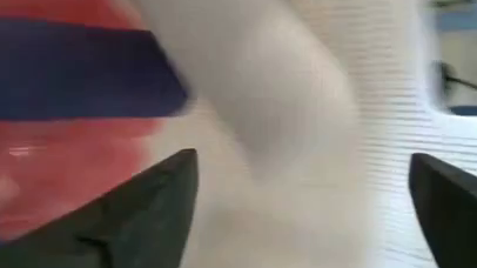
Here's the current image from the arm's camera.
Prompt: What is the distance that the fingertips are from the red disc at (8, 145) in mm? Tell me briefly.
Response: Approximately 126 mm.

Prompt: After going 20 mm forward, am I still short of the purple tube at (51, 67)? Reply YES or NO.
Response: YES

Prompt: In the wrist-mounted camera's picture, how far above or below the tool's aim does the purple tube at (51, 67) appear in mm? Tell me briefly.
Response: You need 20 mm up.

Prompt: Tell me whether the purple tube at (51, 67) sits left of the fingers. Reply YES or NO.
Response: YES

